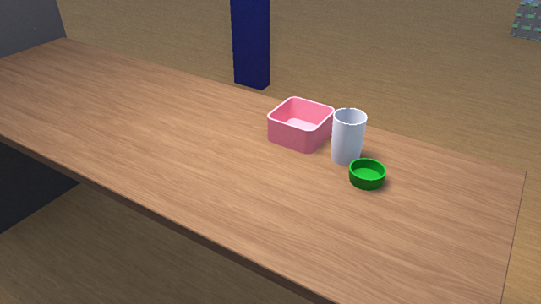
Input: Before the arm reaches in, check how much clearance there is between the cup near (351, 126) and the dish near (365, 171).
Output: 1.6 centimeters
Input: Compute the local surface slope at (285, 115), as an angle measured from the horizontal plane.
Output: 89°
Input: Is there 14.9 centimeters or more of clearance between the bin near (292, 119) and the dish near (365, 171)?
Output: no
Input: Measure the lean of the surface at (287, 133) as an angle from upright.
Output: 0°
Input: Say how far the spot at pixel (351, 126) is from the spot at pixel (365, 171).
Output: 10.7 centimeters
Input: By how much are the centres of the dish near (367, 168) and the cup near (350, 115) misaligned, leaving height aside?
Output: 8.6 centimeters
